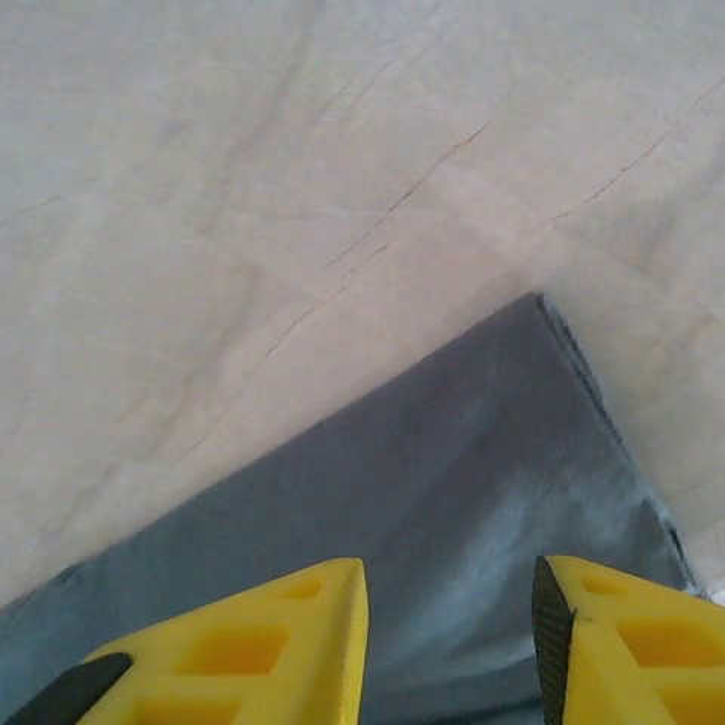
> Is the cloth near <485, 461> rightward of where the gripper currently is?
yes
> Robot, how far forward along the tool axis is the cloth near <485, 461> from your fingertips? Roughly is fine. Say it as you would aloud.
seventy-nine millimetres
